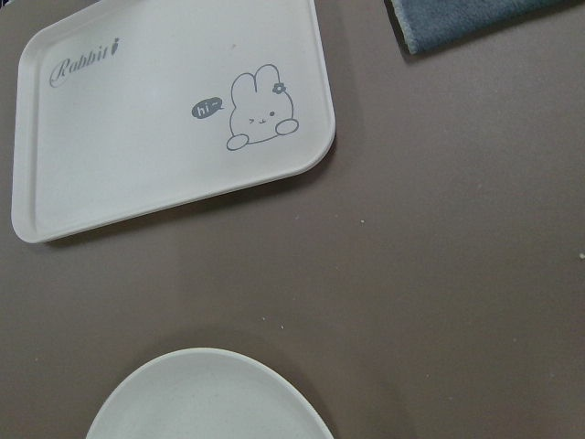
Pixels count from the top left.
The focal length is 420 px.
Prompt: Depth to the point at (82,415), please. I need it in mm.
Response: Approx. 328 millimeters.

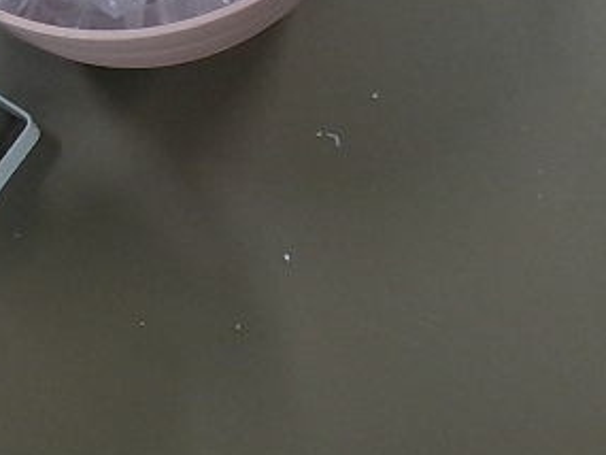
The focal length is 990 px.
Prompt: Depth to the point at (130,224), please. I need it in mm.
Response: Approx. 422 millimeters.

